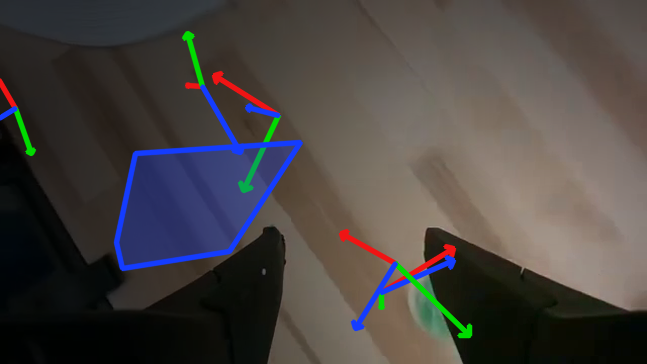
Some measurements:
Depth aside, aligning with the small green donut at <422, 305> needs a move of 2.1 in right and 3.6 in down.
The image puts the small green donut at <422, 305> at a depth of 8.3 in.
